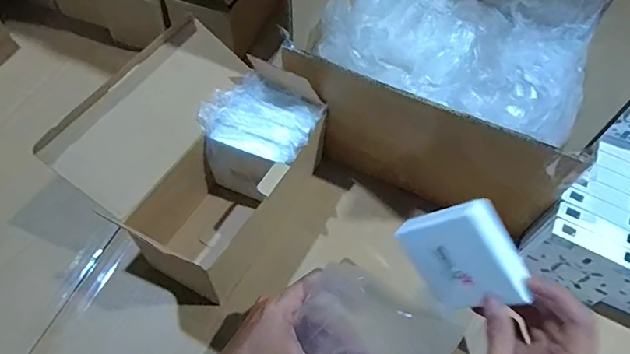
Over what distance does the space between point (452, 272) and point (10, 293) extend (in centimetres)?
43.1

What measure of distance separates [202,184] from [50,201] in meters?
0.180

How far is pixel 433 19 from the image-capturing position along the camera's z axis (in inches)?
20.18

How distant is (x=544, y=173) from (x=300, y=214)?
25.0 cm

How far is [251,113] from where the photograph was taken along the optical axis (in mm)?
458

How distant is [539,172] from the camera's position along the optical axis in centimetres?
40.5

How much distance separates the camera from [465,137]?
0.421m

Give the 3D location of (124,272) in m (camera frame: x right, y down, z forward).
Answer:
(-0.195, 0.098, 0.457)

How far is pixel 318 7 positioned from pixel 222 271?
0.290m

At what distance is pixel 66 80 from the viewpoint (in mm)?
602

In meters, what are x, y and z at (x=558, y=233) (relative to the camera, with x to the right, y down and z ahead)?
(0.231, 0.053, 0.420)

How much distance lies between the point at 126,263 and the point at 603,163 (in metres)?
0.505

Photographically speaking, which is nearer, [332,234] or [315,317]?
[315,317]

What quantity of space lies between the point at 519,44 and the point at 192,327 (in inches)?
20.54

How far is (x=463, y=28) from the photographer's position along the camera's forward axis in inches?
20.62

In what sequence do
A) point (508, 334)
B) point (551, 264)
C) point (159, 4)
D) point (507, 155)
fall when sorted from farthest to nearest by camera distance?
point (159, 4)
point (551, 264)
point (507, 155)
point (508, 334)

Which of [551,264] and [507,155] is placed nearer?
[507,155]

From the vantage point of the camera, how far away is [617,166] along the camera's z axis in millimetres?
461

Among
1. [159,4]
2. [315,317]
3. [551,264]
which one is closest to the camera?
[315,317]

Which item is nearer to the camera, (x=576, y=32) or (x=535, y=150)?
(x=535, y=150)

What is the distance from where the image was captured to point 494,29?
57.5 centimetres

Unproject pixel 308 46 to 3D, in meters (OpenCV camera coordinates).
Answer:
(-0.006, -0.141, 0.481)

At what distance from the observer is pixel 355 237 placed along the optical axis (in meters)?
0.502
